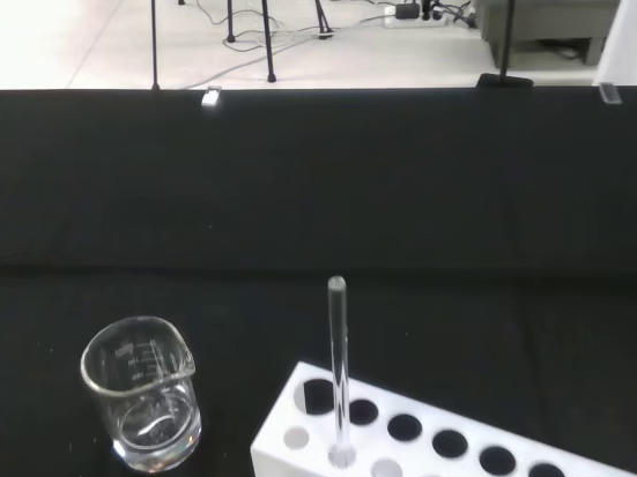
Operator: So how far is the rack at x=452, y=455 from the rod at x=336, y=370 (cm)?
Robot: Approx. 11.9 cm.
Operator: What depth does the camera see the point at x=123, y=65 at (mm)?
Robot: Approx. 2472 mm.
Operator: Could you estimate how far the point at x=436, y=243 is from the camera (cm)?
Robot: Approx. 68.8 cm.
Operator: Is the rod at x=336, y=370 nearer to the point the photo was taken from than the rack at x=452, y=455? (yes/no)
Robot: Yes.
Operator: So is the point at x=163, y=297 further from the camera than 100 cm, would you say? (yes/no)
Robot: No.
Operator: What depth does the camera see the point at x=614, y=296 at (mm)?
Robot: Approx. 628 mm.
